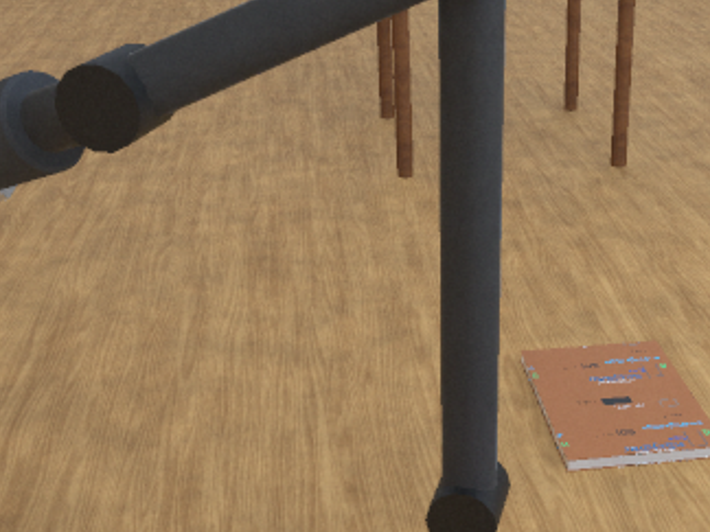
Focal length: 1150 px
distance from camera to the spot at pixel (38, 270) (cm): 168
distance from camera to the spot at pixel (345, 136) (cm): 224
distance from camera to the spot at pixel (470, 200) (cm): 77
